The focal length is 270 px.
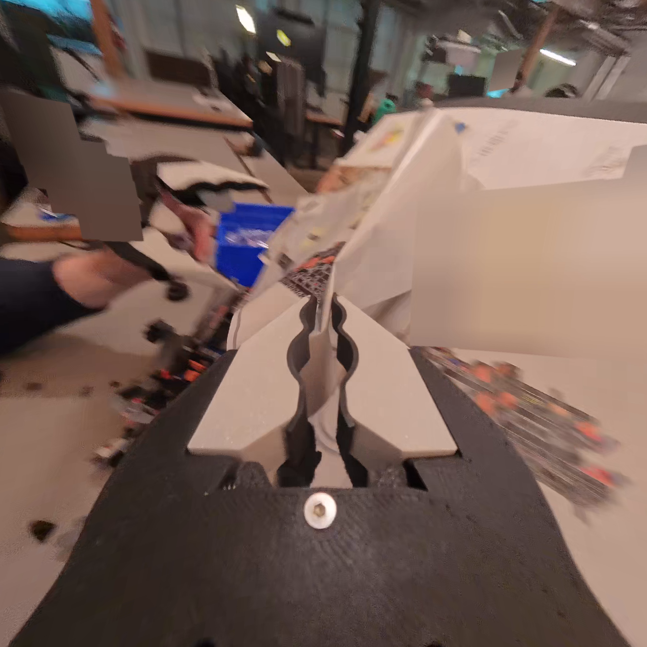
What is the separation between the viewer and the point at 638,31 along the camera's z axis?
14.832 ft

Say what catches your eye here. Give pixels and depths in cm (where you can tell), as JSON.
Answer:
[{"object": "dark sleeve", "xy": [30, 303], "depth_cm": 32.7}, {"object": "blue bin", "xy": [245, 241]}]

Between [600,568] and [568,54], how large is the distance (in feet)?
27.046

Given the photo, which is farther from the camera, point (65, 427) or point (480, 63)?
point (480, 63)

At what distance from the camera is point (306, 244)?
0.319 metres

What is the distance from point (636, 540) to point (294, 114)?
179.6cm

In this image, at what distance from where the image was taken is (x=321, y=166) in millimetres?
4094

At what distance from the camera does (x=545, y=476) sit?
0.147m

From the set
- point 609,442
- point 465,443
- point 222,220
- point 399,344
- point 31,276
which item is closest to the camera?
point 465,443

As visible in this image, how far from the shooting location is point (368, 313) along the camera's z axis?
226 mm

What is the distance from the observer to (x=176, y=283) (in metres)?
0.533

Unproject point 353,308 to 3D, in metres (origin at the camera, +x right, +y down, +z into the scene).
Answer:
(0.013, -0.007, 0.120)

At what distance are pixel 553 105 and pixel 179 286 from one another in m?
0.579

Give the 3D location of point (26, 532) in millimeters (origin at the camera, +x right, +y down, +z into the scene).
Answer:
(-280, 198, 257)

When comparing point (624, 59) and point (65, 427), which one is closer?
point (65, 427)

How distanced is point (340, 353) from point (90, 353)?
18.35 inches

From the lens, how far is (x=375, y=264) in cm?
17.5

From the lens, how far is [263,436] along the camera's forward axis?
0.216 feet
